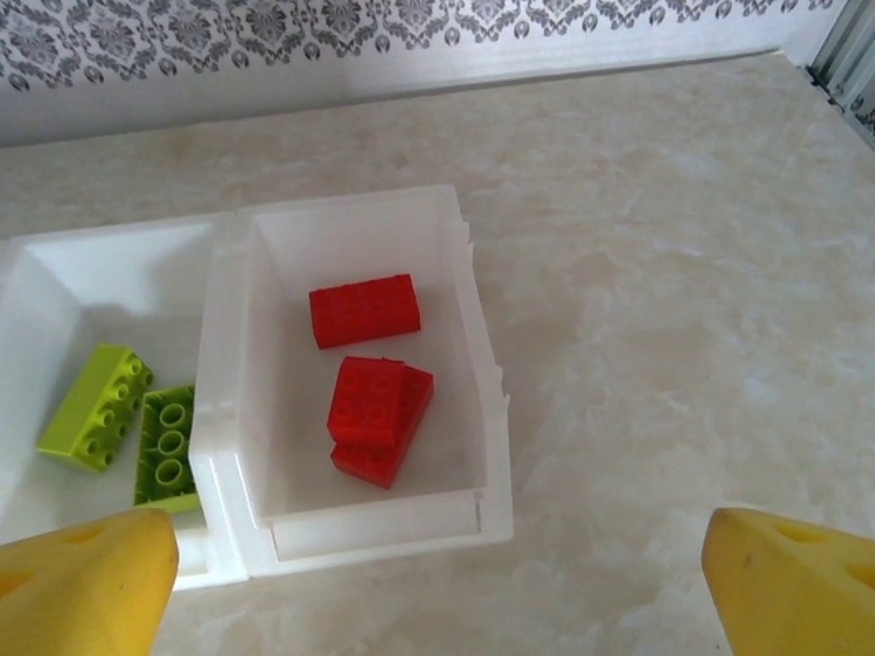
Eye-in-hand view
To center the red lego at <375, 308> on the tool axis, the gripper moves 1.4 in to the left and 2.1 in down.
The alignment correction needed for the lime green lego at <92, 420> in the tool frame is 7.1 in to the left and 3.5 in down.
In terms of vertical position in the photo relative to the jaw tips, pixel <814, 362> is further up.
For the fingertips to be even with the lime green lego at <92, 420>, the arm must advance 6.4 in.
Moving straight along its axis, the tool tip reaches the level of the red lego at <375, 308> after 8.9 in.
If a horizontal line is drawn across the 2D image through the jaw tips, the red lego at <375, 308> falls above it.
